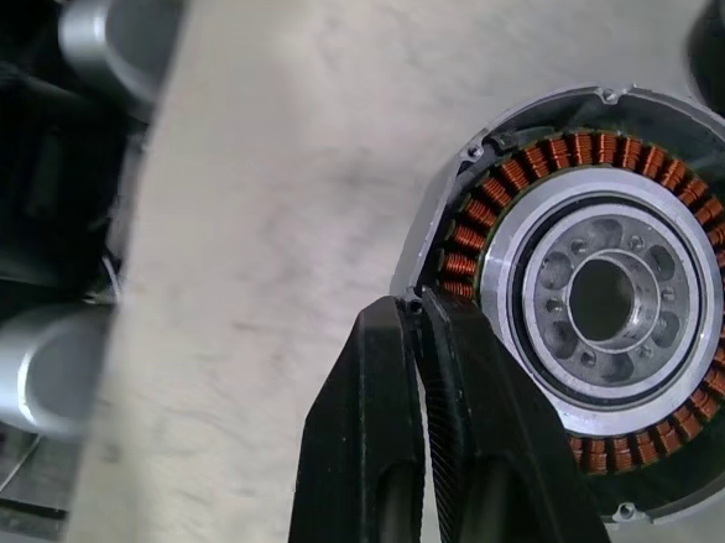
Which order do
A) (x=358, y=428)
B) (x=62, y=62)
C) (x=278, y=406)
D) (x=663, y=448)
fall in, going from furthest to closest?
1. (x=62, y=62)
2. (x=278, y=406)
3. (x=663, y=448)
4. (x=358, y=428)

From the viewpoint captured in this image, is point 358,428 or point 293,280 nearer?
point 358,428

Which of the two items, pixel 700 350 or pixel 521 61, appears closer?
pixel 700 350

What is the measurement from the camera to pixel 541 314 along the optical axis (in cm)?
10.3

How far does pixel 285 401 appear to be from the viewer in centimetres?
15.4

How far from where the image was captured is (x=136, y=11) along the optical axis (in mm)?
318

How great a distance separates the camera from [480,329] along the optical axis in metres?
0.08

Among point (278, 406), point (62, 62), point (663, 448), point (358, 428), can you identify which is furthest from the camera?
point (62, 62)

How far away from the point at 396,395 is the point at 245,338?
0.11m

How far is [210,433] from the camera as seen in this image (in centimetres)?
15.6

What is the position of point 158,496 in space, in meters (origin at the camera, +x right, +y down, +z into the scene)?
(-0.065, 0.072, 0.155)

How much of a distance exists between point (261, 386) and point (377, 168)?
0.08 m

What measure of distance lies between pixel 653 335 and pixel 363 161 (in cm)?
10.2

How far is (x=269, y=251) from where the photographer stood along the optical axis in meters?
0.17

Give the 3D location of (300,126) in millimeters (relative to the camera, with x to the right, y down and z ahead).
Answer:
(-22, -51, 173)

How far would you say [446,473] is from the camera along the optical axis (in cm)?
6.7

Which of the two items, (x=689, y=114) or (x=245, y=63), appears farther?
(x=245, y=63)

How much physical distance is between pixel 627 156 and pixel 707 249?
28 mm

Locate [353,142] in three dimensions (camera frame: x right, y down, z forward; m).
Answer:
(-0.003, -0.044, 0.168)

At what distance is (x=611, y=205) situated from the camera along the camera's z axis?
0.344 feet

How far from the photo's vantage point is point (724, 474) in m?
0.10

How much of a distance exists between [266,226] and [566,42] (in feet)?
0.38

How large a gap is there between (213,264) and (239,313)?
0.066 ft
